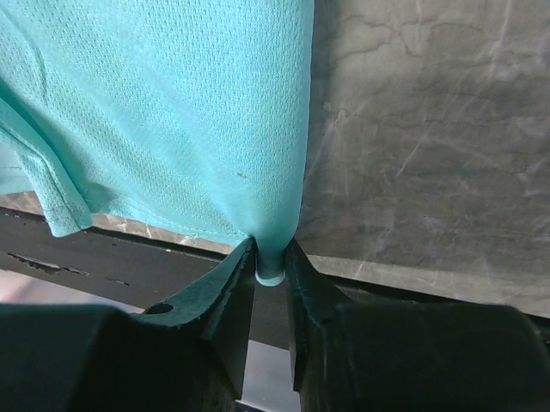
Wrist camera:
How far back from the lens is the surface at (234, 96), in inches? 3.5 inches
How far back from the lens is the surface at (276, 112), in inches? 3.5 inches
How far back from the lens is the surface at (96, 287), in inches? 11.6 inches
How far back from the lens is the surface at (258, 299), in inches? 8.0 inches
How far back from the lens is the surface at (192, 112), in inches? 3.9 inches
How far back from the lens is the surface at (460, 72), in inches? 2.9 inches
